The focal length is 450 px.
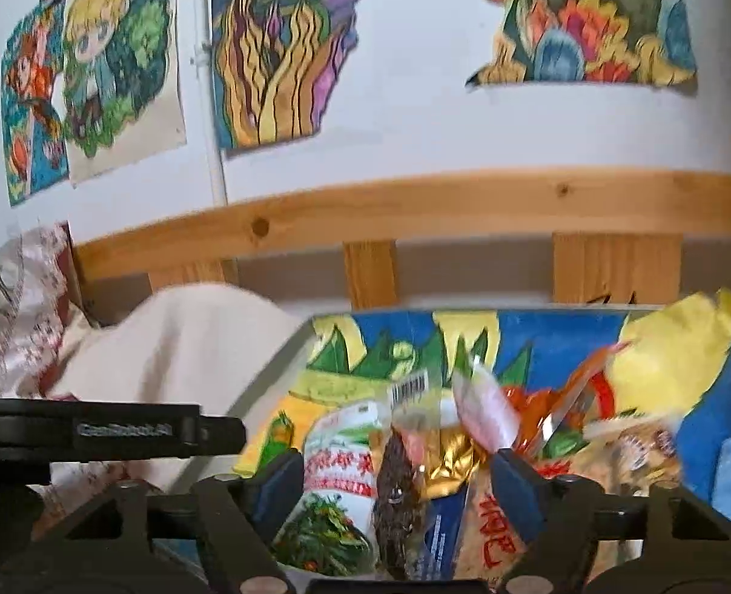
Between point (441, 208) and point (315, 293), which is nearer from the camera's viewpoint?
point (441, 208)

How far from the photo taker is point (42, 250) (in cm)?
47.9

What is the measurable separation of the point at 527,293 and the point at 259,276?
0.875 feet

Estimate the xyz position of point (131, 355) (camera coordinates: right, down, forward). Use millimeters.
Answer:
(-228, 50, 395)

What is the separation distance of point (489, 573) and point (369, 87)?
0.434 metres

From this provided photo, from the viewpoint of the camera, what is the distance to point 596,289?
35.3cm

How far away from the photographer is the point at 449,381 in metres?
0.330

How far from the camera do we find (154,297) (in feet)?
1.494

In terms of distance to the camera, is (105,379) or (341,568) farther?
(105,379)

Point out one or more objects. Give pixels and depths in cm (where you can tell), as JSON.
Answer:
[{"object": "gold packet", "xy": [453, 458], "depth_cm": 23.5}, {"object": "dark dried-meat packet", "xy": [396, 504], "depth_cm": 21.7}, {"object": "rice-cracker bag", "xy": [499, 531]}, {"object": "yellow wrapper", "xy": [671, 355], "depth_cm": 25.5}]

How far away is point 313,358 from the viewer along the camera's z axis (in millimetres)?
406

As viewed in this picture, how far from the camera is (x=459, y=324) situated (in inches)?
13.97

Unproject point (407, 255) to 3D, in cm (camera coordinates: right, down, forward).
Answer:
(3.8, -3.8, 41.2)

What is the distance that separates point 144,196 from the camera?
56.0cm

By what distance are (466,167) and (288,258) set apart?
196 millimetres

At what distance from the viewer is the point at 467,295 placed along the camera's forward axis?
1.332 feet

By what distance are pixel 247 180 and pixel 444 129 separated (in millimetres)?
230

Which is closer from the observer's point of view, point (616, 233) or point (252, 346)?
point (616, 233)
